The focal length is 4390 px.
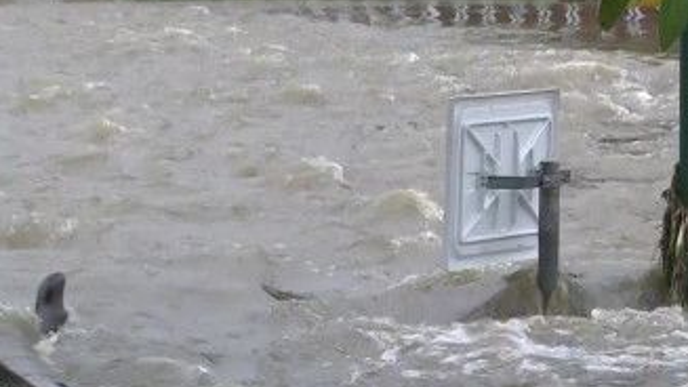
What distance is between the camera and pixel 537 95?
16328mm

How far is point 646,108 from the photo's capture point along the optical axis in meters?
30.6

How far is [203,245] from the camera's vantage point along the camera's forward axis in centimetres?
2122

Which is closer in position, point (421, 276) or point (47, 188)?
point (421, 276)

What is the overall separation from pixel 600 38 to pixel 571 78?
514 centimetres

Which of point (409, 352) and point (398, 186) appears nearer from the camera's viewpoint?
point (409, 352)

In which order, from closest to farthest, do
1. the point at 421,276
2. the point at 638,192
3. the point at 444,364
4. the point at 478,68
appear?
the point at 444,364 < the point at 421,276 < the point at 638,192 < the point at 478,68

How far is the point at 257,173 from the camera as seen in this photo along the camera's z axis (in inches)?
1010

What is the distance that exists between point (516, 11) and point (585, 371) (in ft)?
102

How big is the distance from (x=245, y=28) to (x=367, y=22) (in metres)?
2.04

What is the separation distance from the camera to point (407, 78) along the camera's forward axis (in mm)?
34132

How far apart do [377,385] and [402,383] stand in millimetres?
102

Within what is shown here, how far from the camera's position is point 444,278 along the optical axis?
61.4ft

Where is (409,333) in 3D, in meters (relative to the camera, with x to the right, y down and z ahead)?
(0.26, 0.55, 17.23)

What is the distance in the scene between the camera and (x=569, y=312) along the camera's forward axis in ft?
57.1

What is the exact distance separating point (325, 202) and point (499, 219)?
7427 mm

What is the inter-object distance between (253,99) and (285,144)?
412 cm

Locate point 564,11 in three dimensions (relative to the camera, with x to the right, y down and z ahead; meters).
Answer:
(2.33, -1.92, 46.35)

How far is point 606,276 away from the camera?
18.2 meters

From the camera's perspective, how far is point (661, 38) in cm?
776

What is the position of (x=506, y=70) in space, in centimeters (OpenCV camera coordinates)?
(127, -96, 3435)

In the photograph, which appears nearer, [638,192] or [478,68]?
[638,192]

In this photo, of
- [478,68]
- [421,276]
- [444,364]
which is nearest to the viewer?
[444,364]
